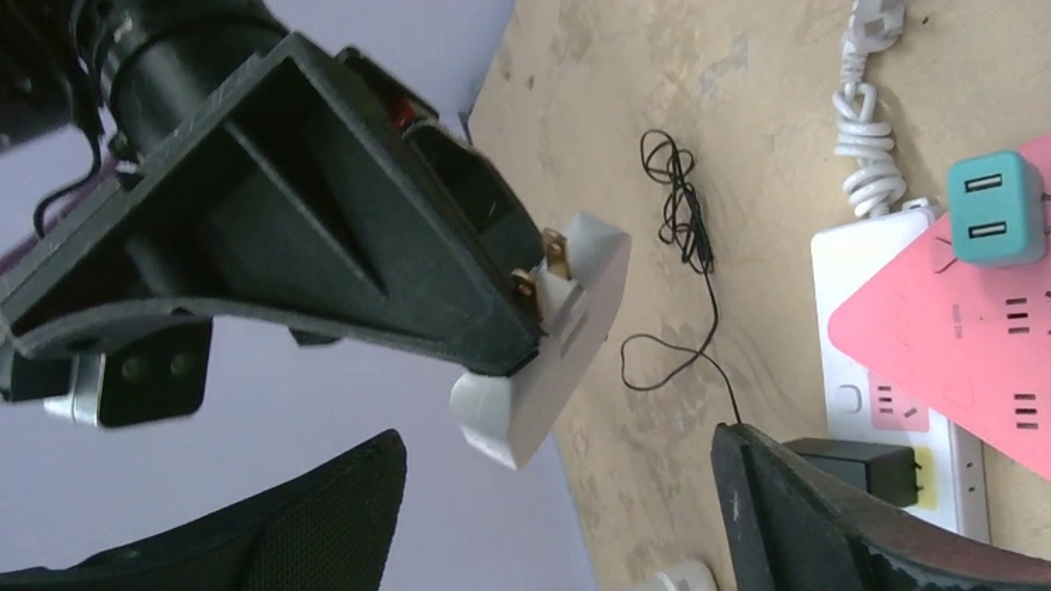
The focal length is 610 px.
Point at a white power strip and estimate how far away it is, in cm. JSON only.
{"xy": [874, 414], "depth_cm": 34.7}
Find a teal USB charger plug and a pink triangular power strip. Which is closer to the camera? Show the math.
Teal USB charger plug: at (995, 181), depth: about 22.7 cm
Pink triangular power strip: at (991, 340), depth: about 26.9 cm
Compare the depths: 22.7 < 26.9
Closer to the camera: teal USB charger plug
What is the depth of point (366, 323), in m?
0.142
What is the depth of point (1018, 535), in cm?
31.4
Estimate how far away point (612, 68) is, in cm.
58.9
